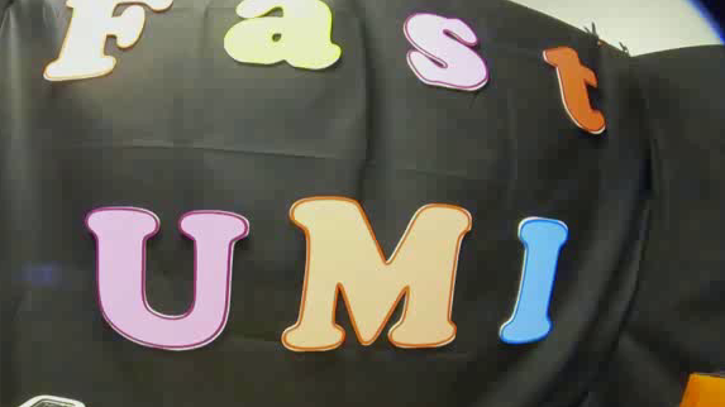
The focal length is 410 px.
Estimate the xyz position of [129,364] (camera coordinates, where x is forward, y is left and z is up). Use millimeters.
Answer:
(580, 404, -328)

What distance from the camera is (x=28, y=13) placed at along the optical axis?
62.8cm

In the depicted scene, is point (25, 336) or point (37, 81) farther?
point (37, 81)

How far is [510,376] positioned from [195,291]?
0.69 meters

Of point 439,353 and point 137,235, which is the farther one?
point 439,353

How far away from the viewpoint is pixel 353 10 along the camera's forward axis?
0.79 metres

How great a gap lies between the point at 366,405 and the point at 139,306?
47.9 centimetres

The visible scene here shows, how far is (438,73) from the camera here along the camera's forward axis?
0.80 m

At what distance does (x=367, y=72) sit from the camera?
0.76m

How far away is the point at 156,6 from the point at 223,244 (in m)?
0.60

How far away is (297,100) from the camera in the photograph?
724 millimetres

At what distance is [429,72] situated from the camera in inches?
31.23

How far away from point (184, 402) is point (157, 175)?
0.48m

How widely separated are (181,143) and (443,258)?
52.4cm

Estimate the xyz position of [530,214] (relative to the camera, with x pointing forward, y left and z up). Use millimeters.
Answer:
(815, -366, -6)

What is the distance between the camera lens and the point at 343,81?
0.75 meters

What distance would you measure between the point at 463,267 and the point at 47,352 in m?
0.83

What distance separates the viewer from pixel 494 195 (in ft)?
2.61

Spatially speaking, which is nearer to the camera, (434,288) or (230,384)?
(230,384)

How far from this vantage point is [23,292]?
1.774 ft

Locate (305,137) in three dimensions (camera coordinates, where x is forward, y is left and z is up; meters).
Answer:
(0.717, 0.095, 0.134)
